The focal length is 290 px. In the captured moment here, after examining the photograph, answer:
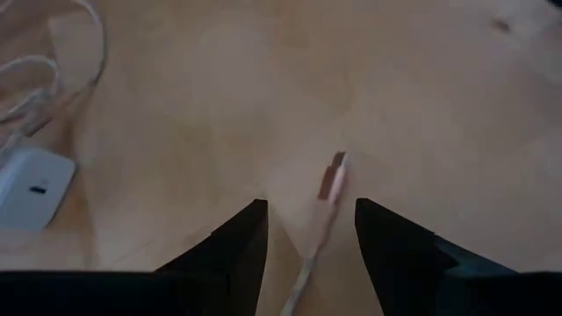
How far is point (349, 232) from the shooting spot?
0.12 meters

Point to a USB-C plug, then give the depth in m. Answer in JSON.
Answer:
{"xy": [334, 174], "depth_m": 0.134}

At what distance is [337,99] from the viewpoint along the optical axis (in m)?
0.15

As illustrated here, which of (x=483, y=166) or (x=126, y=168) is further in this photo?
(x=126, y=168)

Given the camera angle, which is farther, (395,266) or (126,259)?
(126,259)

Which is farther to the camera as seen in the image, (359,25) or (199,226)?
(359,25)

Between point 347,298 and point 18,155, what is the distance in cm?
16.6

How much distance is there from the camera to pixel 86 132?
0.567 ft

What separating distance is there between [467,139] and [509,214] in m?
0.04

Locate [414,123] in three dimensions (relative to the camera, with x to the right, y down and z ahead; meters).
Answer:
(0.063, -0.018, 0.135)

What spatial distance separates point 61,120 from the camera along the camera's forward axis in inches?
7.06

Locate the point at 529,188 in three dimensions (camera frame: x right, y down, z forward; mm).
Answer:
(101, 11, 115)

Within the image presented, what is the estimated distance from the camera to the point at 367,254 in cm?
9.3

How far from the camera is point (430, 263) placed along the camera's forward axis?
0.197 ft

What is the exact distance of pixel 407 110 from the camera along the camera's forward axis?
13.8 centimetres

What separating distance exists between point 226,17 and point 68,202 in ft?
0.48

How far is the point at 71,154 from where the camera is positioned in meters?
0.17

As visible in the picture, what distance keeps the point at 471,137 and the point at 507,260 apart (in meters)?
0.05
